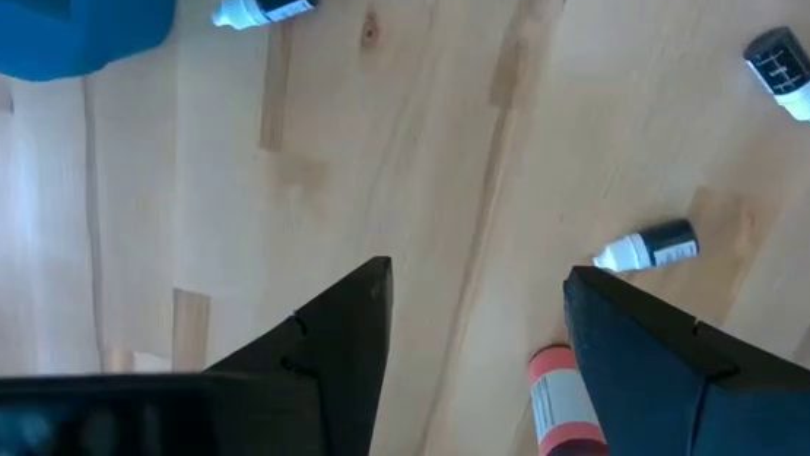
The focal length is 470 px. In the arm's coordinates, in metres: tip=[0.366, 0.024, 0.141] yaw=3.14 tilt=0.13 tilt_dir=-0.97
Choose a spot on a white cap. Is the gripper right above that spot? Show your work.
White cap: at (806, 103)
Going straight down, the gripper lands at: (479, 173)
Gap right in the image ≈ 0.140 m
Gap up in the image ≈ 0.036 m
Image right, in the arm's axes = (cos(yaw), sin(yaw)) = (cos(3.14), sin(3.14)) = (-1.000, 0.002)
Image up, in the arm's axes = (-sin(yaw), cos(yaw)) = (-0.002, -1.000)
Move = gap right × image right + gap up × image up = 0.140 × (-1.000, 0.002) + 0.036 × (-0.002, -1.000) = (-0.140, -0.036) m
Target = tip + move = (0.366, 0.024) + (-0.140, -0.036) = (0.226, -0.012) m
Length of the move = √((-0.140)² + (-0.036)²) = 0.145 m
Lined up (within 0.02 m)? 0.145 ≥ 0.02, so no
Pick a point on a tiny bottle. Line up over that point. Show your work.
Tiny bottle: at (663, 244)
Going straight down, the gripper lands at: (479, 173)
Gap right in the image ≈ 0.088 m
Gap up in the image ≈ -0.031 m
Image right, in the arm's axes = (cos(yaw), sin(yaw)) = (cos(3.14), sin(3.14)) = (-1.000, 0.002)
Image up, in the arm's axes = (-sin(yaw), cos(yaw)) = (-0.002, -1.000)
Move = gap right × image right + gap up × image up = 0.088 × (-1.000, 0.002) + (-0.031) × (-0.002, -1.000) = (-0.088, 0.031) m
Target = tip + move = (0.366, 0.024) + (-0.088, 0.031) = (0.278, 0.055) m
Length of the move = √((-0.088)² + 0.031²) = 0.093 m
Lined up before the move (within 0.02 m)? 0.093 ≥ 0.02, so no
